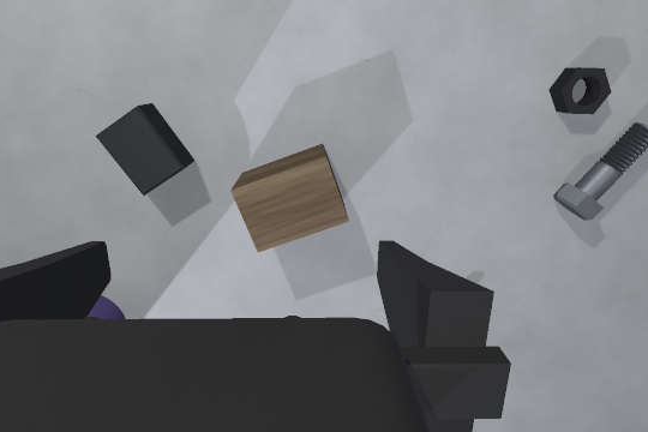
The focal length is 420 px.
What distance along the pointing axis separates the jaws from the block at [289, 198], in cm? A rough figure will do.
About 10 cm.
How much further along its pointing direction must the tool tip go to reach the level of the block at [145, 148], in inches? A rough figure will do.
About 5 in.
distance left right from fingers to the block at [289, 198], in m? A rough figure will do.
0.01 m to the right.
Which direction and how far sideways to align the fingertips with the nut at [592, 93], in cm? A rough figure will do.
19 cm to the right.
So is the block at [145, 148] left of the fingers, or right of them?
Left.
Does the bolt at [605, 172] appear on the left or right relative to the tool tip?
Right.
